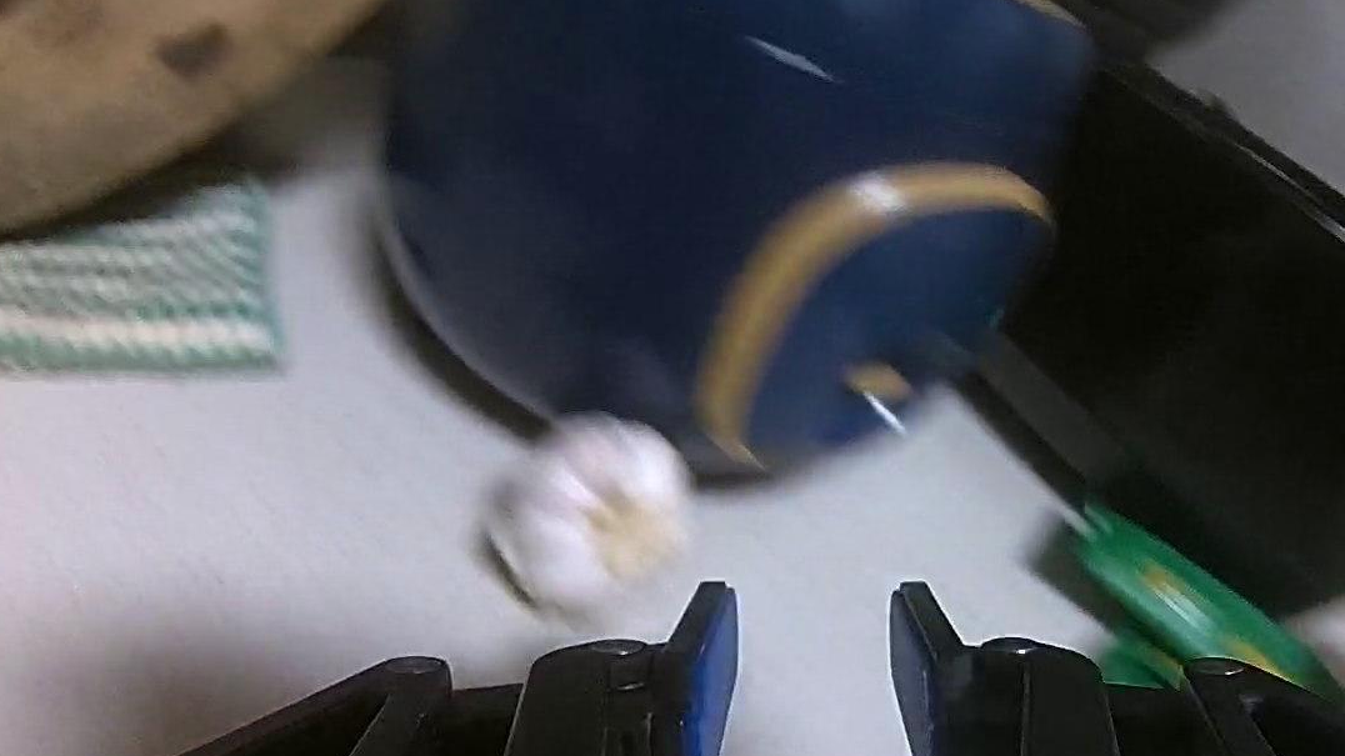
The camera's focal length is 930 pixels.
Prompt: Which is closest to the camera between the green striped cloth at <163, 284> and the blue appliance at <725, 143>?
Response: blue appliance

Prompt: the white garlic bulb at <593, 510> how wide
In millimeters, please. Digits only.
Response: 54

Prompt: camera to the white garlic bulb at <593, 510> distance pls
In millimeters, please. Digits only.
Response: 226

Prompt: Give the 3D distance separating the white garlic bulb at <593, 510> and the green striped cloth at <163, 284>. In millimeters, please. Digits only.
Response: 170

